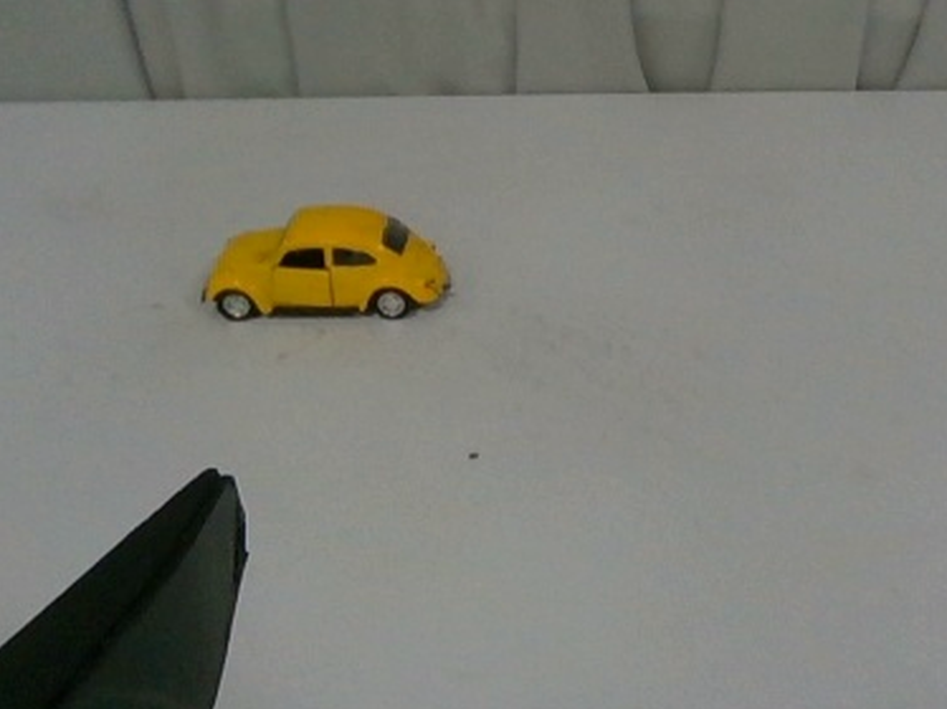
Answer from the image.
How far must I push the gripper forward so the fingertips line up with the beetle toy seen at <327, 267>? [m] Just the number.
Answer: 0.325
What lateral offset do the fingertips have to make up to be aligned with the beetle toy seen at <327, 267>? [m]
Answer: left by 0.099
